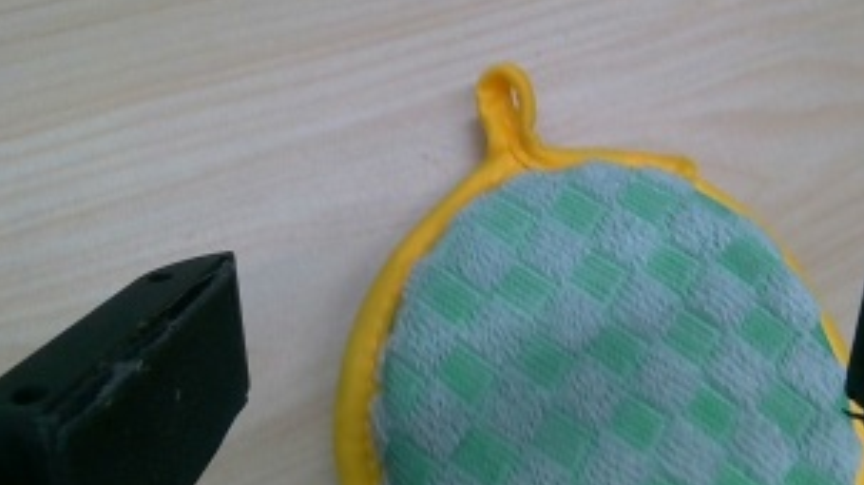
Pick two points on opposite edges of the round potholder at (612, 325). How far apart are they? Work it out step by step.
Actual size ≈ 10.8 cm
Edges: (355, 325), (831, 325)
Apparent size = 831 - 355 = 476 px
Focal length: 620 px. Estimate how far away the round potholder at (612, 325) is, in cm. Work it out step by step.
Distance from the camera = focal length * actual size / apparent size = 620 * 10.8 / 476 = 14.1 cm
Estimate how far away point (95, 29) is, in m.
0.179
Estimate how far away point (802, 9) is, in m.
0.198
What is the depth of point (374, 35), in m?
0.184
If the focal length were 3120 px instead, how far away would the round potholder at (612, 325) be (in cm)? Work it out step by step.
Distance from the camera = focal length * actual size / apparent size = 3120 * 10.8 / 476 = 70.8 cm
